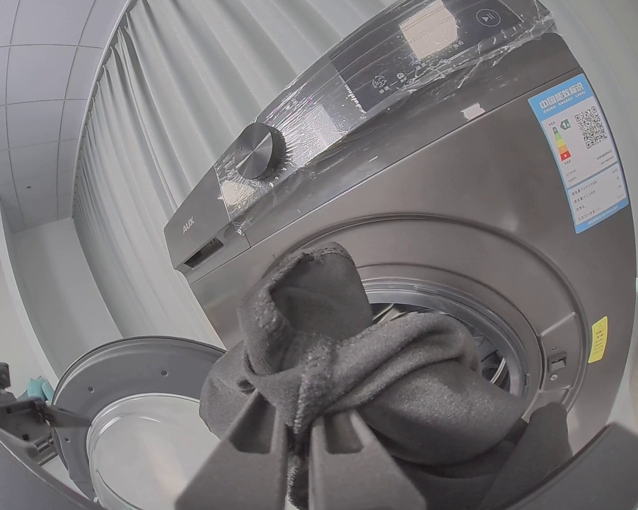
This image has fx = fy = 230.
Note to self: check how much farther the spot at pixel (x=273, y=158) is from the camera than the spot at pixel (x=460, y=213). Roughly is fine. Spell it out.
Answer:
three centimetres
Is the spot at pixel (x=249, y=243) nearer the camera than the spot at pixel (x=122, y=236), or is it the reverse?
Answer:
the spot at pixel (x=249, y=243)
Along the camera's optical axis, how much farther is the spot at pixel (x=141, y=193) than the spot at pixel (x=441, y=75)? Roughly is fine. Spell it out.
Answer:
one hundred eleven centimetres
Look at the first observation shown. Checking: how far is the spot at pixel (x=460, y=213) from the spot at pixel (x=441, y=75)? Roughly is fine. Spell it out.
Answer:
eleven centimetres
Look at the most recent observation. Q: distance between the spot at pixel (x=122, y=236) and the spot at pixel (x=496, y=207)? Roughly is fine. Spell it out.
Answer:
two hundred thirty-six centimetres
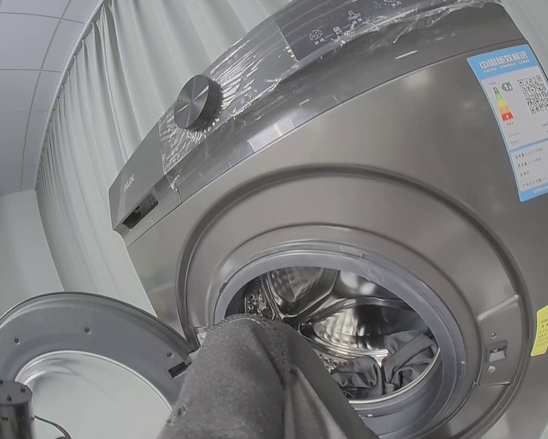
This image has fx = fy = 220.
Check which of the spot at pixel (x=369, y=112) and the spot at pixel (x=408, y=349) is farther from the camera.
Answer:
the spot at pixel (x=408, y=349)
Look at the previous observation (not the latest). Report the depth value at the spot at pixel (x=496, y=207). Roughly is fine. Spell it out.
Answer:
sixteen centimetres
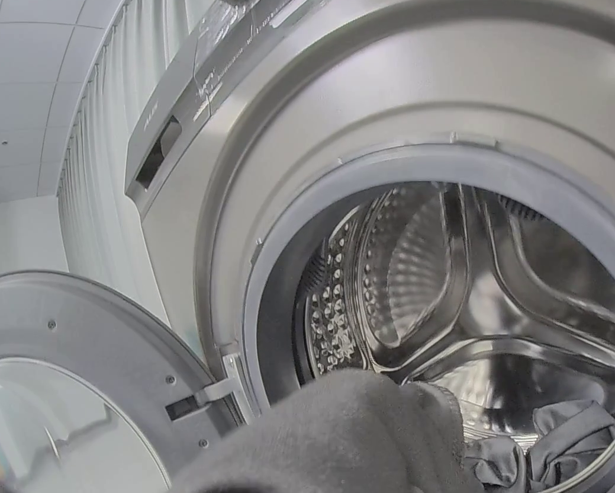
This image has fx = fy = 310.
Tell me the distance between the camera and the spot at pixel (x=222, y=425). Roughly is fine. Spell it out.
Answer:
twenty-seven centimetres
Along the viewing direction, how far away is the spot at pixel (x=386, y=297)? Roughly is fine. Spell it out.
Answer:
fifty-one centimetres
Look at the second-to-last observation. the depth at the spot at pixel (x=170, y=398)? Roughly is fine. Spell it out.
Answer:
twenty-five centimetres
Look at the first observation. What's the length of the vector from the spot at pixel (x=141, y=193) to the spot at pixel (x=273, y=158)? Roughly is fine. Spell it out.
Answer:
one hundred fifty-eight centimetres
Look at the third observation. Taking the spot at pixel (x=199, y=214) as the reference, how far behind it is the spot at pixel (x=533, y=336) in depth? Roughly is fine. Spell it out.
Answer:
five centimetres
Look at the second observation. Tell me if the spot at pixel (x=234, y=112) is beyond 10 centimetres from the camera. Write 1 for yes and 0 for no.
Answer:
1
